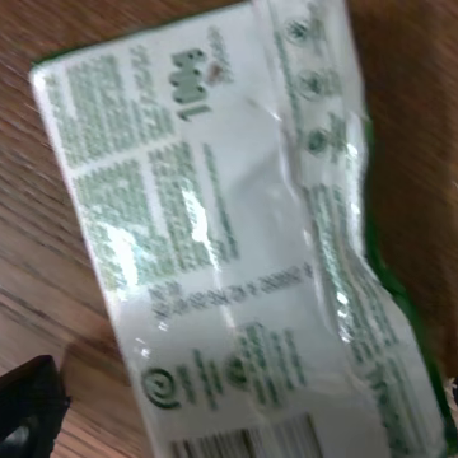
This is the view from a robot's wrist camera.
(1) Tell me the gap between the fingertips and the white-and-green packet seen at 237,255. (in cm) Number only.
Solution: 4.2
